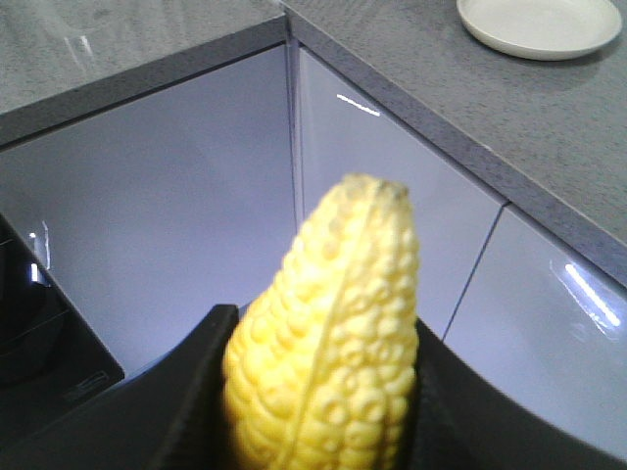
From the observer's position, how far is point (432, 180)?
0.63m

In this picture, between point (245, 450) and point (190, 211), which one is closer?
point (245, 450)

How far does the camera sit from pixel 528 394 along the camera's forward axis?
0.67 m

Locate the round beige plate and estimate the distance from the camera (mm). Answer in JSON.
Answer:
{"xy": [539, 25], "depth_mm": 639}

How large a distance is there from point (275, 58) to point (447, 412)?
0.73 metres

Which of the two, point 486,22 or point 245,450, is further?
point 486,22

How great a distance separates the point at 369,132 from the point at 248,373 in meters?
0.64

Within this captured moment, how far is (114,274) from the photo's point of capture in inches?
32.95

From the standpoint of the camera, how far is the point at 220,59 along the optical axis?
0.69 metres

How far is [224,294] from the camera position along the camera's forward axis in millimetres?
1061

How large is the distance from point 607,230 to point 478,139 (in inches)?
5.94

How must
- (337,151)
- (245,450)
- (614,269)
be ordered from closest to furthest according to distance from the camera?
(245,450), (614,269), (337,151)

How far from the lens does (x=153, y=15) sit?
2.329 feet

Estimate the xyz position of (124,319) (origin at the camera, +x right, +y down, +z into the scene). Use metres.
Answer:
(-0.358, 0.192, 0.928)

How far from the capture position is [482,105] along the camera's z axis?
0.55 m

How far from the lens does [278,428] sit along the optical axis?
0.08m

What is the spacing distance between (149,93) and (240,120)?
15.9cm

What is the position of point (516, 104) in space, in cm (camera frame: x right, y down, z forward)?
(22.9, -12.9, 54.8)
